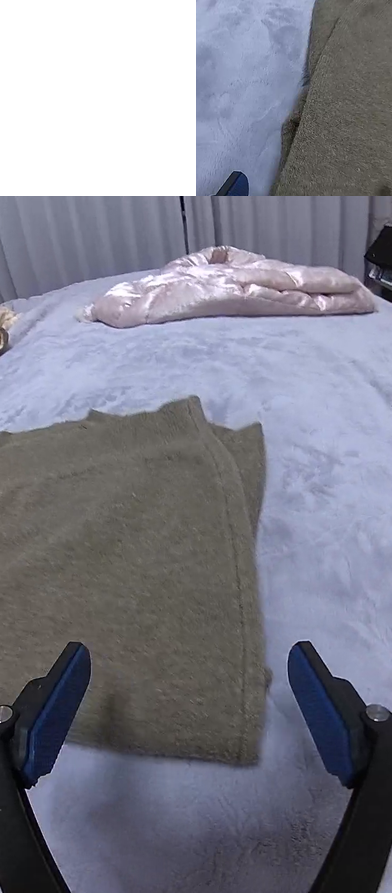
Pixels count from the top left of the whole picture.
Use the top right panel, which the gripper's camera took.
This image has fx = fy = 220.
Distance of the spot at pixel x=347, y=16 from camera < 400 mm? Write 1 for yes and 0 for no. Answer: 1
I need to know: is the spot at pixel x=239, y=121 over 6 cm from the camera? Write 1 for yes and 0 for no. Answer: 1
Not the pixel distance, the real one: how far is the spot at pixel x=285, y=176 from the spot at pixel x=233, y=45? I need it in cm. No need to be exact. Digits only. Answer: 10
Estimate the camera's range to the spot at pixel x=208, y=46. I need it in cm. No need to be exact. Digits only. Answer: 15
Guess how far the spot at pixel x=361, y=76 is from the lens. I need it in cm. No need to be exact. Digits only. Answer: 16
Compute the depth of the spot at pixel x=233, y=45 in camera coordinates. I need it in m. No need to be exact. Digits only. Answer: 0.16
